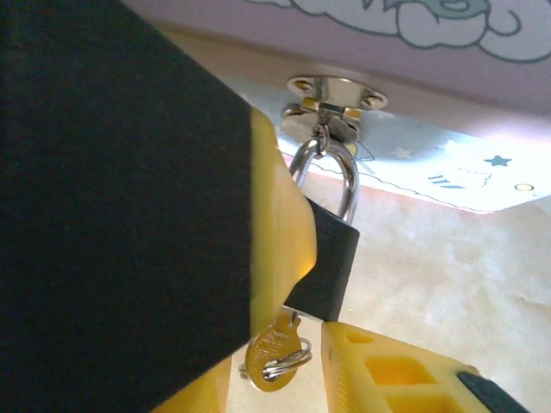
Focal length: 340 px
The key at column 269, row 352 lies at roughly 8.8 cm from the camera.
Behind the point at column 380, row 70, at a greater camera distance, sits the point at column 299, row 101, by 2.2 cm.
Of the point at column 339, row 172 and the padlock at column 326, row 267, the one farther from the camera is the point at column 339, row 172.
As far as I can tell, the point at column 259, row 375 is 8.9 cm from the camera.
From the key at column 269, row 352 to the point at column 339, row 172 it is 7.1 cm.
